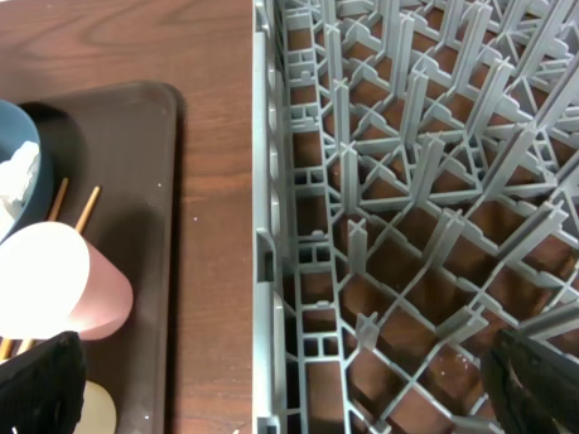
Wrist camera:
The distance between the camera and the surface at (110, 284) comes out to 286 millimetres.
Out of the surface at (548, 266) and the surface at (265, 411), the one further from the camera is the surface at (548, 266).
Along the camera's viewing axis, the surface at (188, 271) is 336 millimetres out.
The estimated distance from the surface at (160, 207) to the surface at (110, 284) is 95 millimetres.
The real-world distance between the surface at (265, 411) and the surface at (303, 86) is approximately 289 millimetres.
Taking depth into account, the surface at (188, 271) and the surface at (548, 266) are 270 millimetres apart.
